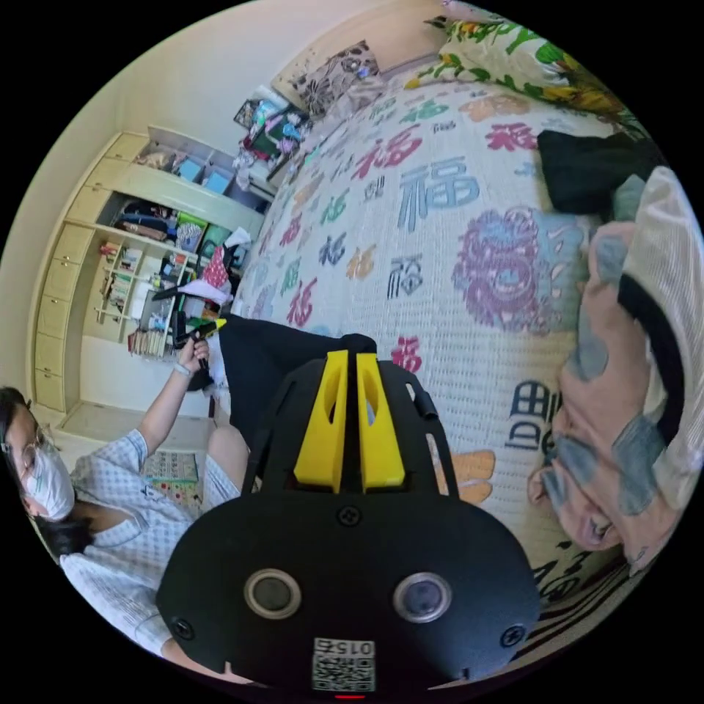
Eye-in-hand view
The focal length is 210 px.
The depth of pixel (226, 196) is 57.5 inches.
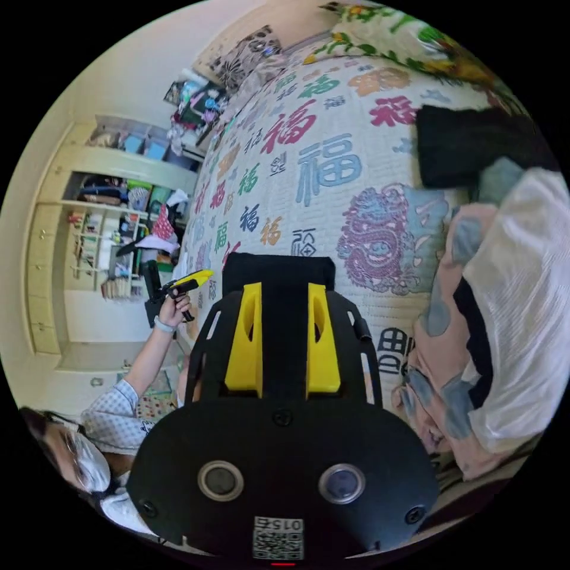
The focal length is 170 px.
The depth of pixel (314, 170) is 8.8 inches.
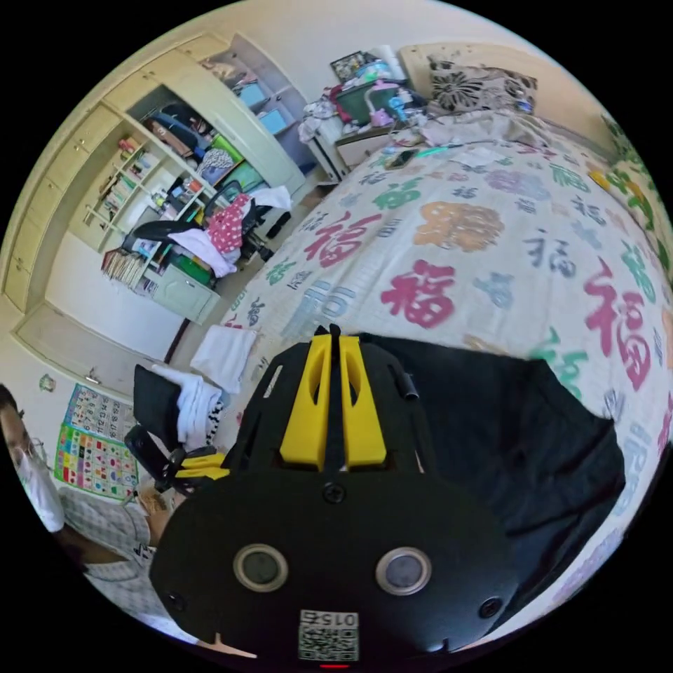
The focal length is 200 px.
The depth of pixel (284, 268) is 17.1 inches.
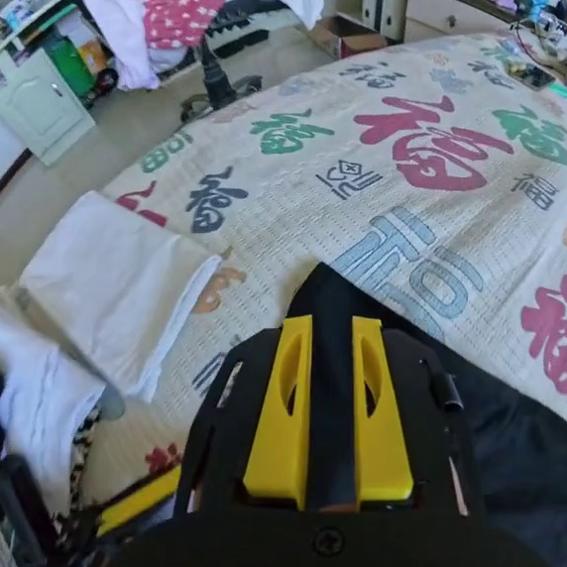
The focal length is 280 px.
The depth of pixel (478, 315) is 6.8 inches.
